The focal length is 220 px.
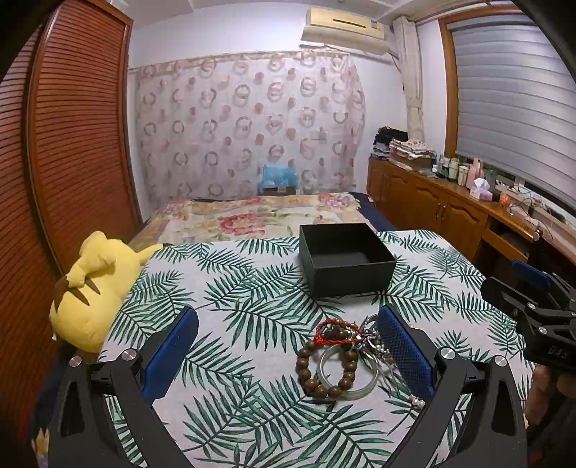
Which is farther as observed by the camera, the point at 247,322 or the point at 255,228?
the point at 255,228

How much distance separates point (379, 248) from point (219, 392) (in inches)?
12.43

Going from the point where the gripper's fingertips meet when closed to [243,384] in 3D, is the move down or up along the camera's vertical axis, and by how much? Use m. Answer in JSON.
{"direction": "down", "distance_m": 0.115}

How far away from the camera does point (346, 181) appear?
2.198 meters

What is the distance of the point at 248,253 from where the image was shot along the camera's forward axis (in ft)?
1.376

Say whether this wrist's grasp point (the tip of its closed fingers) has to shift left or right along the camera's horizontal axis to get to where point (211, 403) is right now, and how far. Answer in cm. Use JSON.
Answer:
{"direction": "left", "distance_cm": 8.0}

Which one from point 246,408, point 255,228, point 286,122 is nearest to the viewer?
point 246,408

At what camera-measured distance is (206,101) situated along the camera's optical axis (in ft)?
5.413

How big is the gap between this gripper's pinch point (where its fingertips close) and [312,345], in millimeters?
135

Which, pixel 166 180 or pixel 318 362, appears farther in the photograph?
pixel 166 180

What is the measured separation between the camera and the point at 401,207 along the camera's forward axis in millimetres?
1726

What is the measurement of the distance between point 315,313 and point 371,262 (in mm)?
153

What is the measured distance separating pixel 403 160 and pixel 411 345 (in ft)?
6.451

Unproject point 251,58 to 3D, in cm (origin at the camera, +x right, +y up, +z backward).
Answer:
(-34.7, 175.7, -151.0)

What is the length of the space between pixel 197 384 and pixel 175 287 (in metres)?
0.181

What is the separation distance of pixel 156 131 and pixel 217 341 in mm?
2230

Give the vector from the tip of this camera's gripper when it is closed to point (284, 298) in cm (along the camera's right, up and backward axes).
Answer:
(-0.4, -4.2, -18.7)

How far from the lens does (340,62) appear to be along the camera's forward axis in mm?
1602

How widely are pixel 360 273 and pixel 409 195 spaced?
163.7 centimetres

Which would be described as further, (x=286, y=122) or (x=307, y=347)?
(x=286, y=122)

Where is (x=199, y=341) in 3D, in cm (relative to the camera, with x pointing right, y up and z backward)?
(-11.2, -12.2, -24.6)

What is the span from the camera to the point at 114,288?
492 mm

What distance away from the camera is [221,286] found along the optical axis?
0.337 meters

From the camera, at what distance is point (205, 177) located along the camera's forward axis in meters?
2.004

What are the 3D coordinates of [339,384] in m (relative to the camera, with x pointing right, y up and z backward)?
(0.052, -0.140, -0.188)

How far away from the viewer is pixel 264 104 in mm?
1776

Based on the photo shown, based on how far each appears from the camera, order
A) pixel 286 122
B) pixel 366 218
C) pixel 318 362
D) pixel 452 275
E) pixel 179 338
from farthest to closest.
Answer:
pixel 286 122
pixel 366 218
pixel 452 275
pixel 318 362
pixel 179 338
